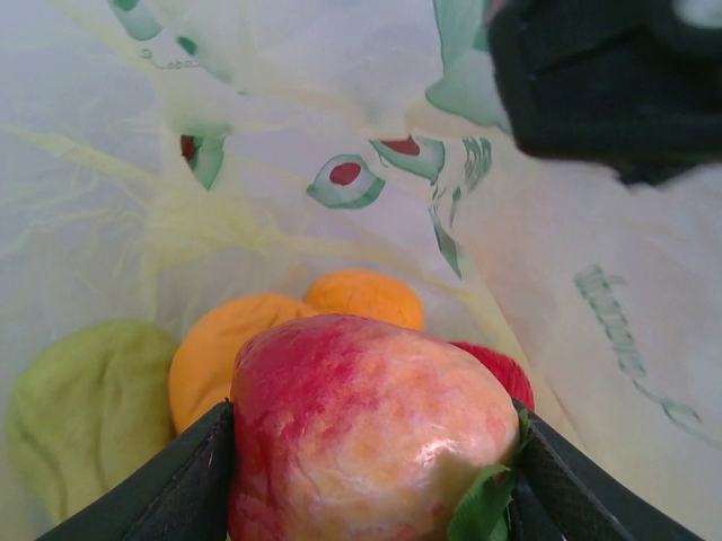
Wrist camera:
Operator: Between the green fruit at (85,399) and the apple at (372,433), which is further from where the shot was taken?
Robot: The green fruit.
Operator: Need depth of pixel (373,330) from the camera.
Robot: Around 8.9 cm.
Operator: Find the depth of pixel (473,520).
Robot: Around 7.0 cm.
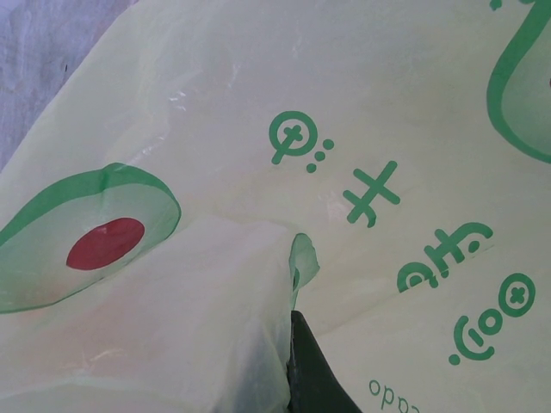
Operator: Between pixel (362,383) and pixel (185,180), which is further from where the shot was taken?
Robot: Pixel (185,180).
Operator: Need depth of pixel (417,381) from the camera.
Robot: Around 19.0 cm.
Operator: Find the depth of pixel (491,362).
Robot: Around 17.5 cm.
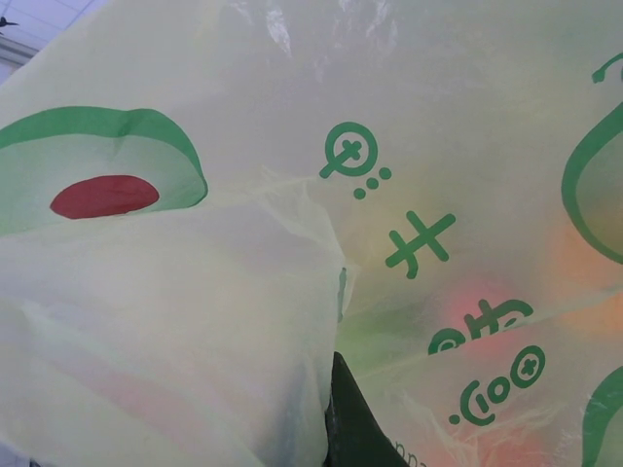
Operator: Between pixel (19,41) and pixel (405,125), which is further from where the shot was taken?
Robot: Pixel (19,41).
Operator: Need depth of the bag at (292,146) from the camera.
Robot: Around 19.6 cm.
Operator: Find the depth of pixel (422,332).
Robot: Around 19.6 cm.
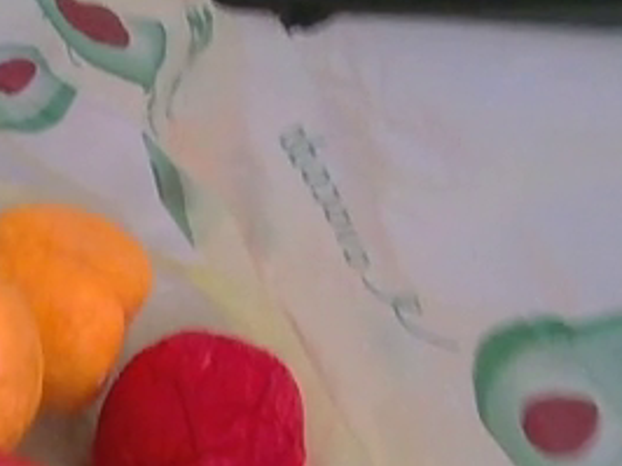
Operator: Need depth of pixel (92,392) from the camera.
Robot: Around 26.4 cm.
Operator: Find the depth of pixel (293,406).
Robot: Around 26.8 cm.
